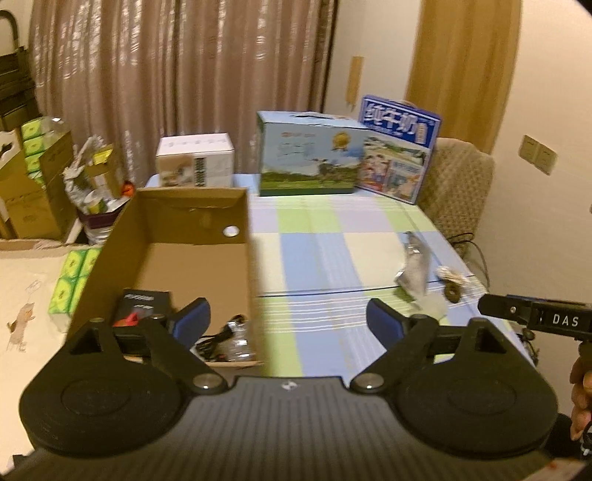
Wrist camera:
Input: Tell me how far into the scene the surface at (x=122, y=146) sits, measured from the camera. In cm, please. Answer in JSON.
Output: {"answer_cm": 139.2}
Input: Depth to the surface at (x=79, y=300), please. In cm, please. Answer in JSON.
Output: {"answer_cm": 24.2}
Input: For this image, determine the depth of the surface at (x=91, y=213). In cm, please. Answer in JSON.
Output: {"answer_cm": 92.2}
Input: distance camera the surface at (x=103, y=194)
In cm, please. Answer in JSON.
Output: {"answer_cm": 93.9}
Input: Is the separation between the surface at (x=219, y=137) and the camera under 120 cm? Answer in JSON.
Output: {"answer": true}
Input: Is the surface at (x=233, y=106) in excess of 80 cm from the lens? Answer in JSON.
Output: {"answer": true}
